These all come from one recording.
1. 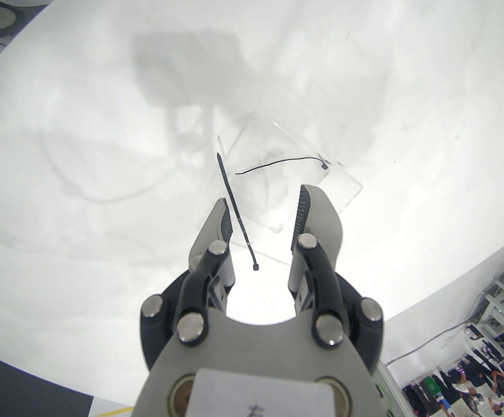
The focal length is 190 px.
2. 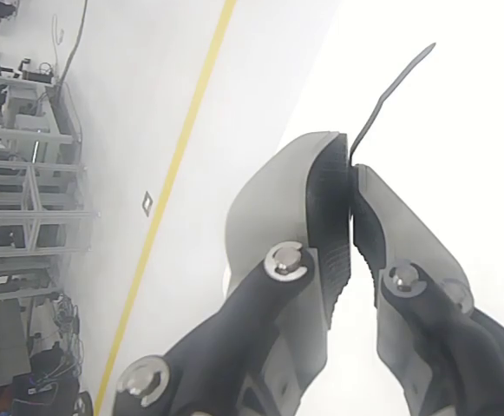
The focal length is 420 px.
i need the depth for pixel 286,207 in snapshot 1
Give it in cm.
19.2

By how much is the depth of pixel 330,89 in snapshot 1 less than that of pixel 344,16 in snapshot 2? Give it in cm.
36.6

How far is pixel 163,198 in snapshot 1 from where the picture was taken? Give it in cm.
15.8

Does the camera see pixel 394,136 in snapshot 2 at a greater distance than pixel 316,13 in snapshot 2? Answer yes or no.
No.

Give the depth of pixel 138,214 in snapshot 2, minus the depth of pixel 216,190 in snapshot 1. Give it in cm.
274.1

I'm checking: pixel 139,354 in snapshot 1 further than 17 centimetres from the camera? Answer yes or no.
Yes.

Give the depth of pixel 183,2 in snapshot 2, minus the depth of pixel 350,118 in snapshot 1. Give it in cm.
228.8

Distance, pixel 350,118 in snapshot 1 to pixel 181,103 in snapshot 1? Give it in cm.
13.7

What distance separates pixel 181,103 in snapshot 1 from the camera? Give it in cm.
12.8

